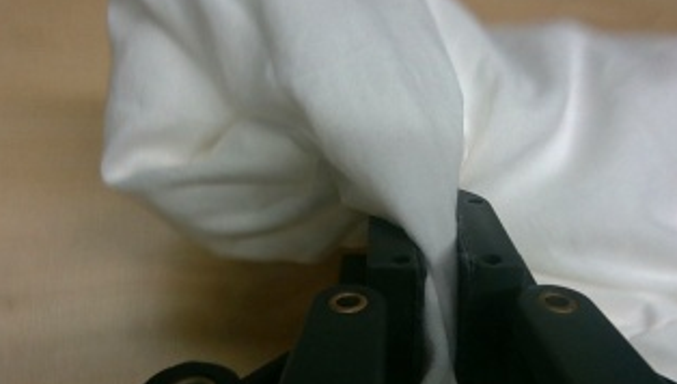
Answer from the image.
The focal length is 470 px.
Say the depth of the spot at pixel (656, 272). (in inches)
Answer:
The range from the camera to the spot at pixel (656, 272) is 6.8 in.
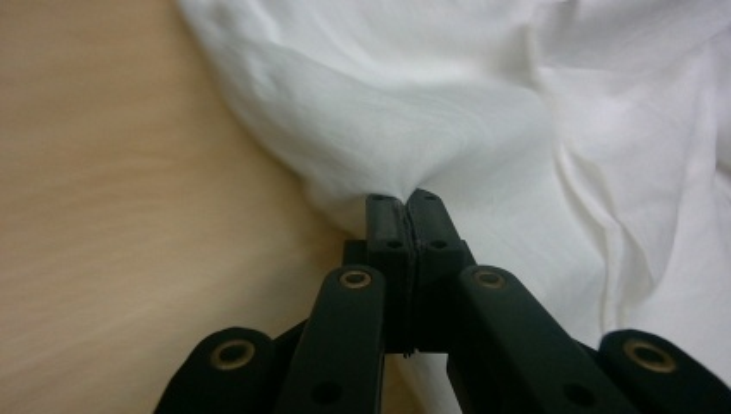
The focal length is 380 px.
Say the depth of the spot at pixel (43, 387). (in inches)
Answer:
The range from the camera to the spot at pixel (43, 387) is 4.8 in.
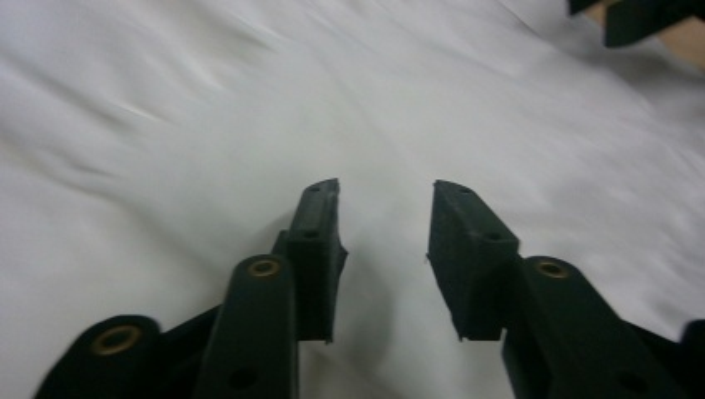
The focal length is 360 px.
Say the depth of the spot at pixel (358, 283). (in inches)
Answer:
The range from the camera to the spot at pixel (358, 283) is 6.2 in.
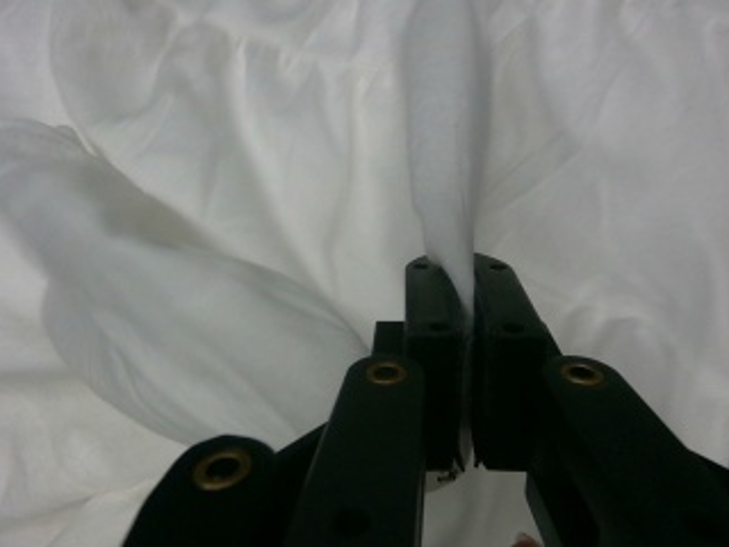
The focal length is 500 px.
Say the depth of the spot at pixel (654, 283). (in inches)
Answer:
The range from the camera to the spot at pixel (654, 283) is 8.0 in.
